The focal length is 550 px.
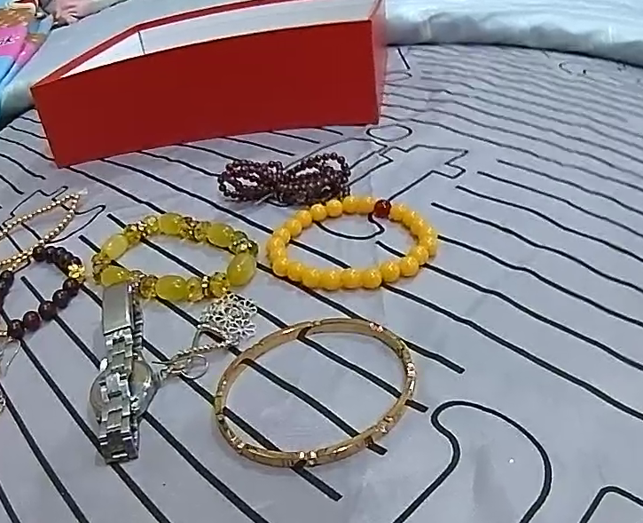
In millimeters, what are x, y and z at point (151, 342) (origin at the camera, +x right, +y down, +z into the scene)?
(-63, 27, 194)

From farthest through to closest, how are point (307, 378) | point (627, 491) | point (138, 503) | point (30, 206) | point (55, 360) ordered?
1. point (30, 206)
2. point (55, 360)
3. point (307, 378)
4. point (138, 503)
5. point (627, 491)

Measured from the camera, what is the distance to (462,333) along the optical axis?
0.174m

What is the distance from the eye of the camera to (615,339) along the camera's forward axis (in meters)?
0.161

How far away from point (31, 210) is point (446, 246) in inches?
9.90

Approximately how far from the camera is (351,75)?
1.037 feet

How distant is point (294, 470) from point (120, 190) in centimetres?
21.9

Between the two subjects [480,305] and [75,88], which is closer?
[480,305]

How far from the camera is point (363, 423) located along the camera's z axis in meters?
0.150

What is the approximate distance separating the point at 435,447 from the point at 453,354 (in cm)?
3.6

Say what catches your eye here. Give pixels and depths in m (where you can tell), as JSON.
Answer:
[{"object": "yellow stone bracelet", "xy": [174, 257]}, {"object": "light blue quilt", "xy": [588, 14], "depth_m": 0.484}, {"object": "silver watch", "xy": [121, 376], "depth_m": 0.166}, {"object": "orange bead bracelet", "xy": [348, 242]}, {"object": "gold bangle", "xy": [314, 395]}, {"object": "purple bead strand", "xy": [284, 178]}]

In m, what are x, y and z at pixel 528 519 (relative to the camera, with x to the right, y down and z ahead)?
(0.051, 0.062, 0.117)

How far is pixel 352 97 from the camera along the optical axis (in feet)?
1.060

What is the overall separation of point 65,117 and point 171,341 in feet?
0.750

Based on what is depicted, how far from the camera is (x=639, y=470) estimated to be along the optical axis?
122 mm

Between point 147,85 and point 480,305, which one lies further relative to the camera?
point 147,85

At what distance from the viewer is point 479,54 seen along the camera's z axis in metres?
0.442

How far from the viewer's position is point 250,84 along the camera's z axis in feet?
1.063
